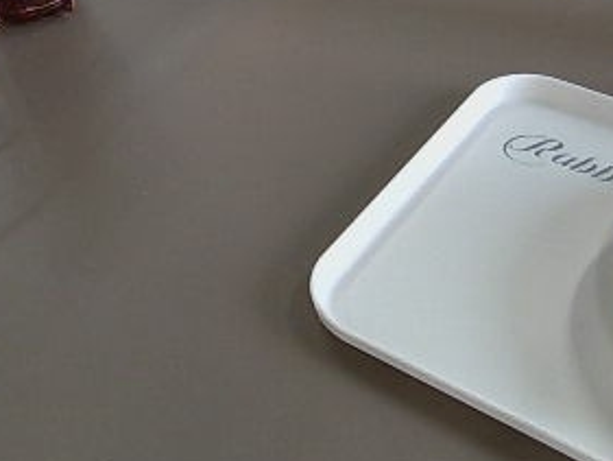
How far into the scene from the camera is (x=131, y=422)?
1.403 ft

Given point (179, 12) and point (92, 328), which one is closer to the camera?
point (92, 328)

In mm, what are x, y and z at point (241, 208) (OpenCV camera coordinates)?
(-34, -11, 521)

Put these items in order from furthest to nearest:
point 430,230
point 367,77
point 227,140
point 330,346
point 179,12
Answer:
point 179,12 > point 367,77 > point 227,140 > point 430,230 > point 330,346

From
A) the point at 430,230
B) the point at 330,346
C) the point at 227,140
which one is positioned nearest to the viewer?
the point at 330,346

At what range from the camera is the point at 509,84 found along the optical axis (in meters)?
0.574

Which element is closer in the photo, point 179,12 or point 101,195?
point 101,195

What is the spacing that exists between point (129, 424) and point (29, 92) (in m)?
0.253

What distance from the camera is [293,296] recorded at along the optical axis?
479 millimetres

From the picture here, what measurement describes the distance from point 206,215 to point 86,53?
17.1 centimetres

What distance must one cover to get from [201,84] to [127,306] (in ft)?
0.580

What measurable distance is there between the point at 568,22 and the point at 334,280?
10.48 inches

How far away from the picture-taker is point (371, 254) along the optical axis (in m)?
0.494

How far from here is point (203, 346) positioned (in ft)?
1.501

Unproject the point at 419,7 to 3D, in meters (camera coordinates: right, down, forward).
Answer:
(0.073, -0.144, 0.654)

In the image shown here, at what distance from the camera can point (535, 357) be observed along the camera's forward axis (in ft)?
1.480

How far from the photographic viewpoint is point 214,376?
0.446 metres

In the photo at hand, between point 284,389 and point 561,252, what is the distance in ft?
0.504

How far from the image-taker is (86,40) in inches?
24.96

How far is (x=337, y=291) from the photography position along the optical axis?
0.476m

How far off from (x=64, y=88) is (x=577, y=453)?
1.169 feet

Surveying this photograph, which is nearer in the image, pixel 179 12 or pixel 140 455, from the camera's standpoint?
pixel 140 455

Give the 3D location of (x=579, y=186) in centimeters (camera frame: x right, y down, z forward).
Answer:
(13.8, -2.3, 52.8)
